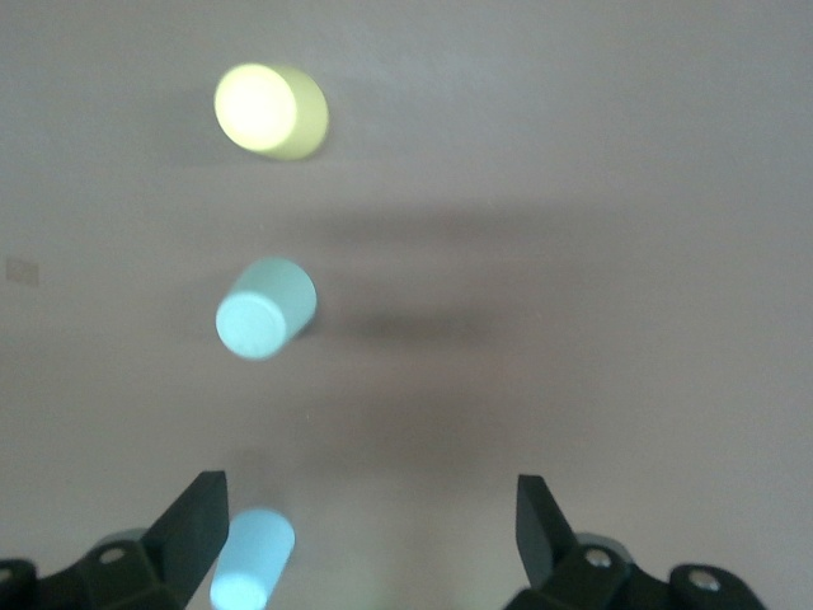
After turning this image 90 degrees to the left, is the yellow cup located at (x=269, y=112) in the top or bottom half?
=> bottom
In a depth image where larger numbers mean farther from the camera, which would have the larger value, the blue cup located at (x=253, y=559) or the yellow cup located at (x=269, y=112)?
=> the blue cup
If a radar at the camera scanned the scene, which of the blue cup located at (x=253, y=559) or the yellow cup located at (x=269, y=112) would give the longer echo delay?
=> the blue cup
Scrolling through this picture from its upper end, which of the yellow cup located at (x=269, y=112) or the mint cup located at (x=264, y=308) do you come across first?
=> the yellow cup
